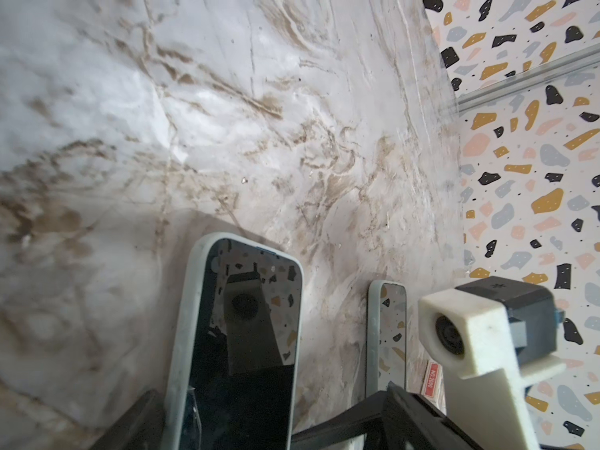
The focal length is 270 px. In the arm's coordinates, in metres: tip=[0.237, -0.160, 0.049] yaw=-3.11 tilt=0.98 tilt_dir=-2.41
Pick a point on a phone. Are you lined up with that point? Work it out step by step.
Phone: at (236, 344)
Spot straight below the gripper: (228, 384)
Offset right in the picture ≈ 0.003 m
Offset up in the picture ≈ 0.015 m
Picture right, in the arm's axes = (cos(yaw), sin(yaw)) = (cos(-3.11), sin(-3.11)) = (-1.000, -0.032)
Picture up, in the arm's axes = (-sin(yaw), cos(yaw)) = (0.032, -1.000)
Move = offset right × picture right + offset up × picture up = 0.003 × (-1.000, -0.032) + 0.015 × (0.032, -1.000) = (-0.003, -0.015) m
New position = tip + move = (0.237, -0.160) + (-0.003, -0.015) = (0.234, -0.175) m
Distance to move = √((-0.003)² + (-0.015)²) = 0.015 m
Lined up (within 0.02 m)? 0.015 < 0.02, so yes
